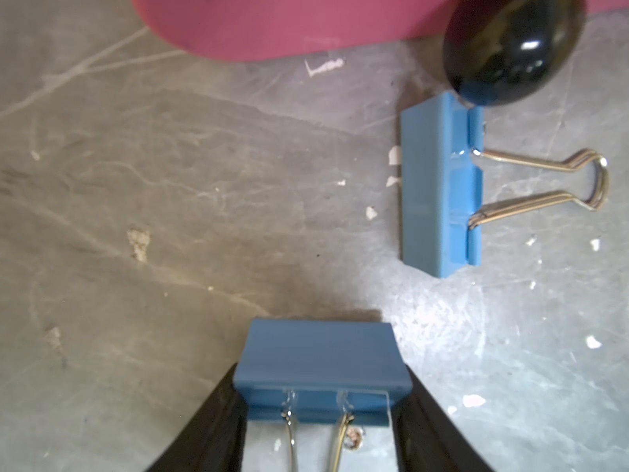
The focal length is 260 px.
The spot at (596, 437) is less than 280 mm from camera, true? yes
Checking: how far is the spot at (308, 172) from the spot at (326, 243), in mm? 25 mm or so.
Going by depth from the camera, is the spot at (111, 211) the nearer one relative to the spot at (600, 384)? yes
Estimate how far from the lens the spot at (308, 172) is. (Unit: mm) Close to 93 mm.
Find the distance between the spot at (3, 314) and the camera. (Unit: mm) 91 mm from the camera.
What's the camera depth reading for the spot at (505, 373), in mm? It's 108 mm away.
Looking at this photo, what's the depth of the spot at (326, 243), in mm? Around 96 mm.
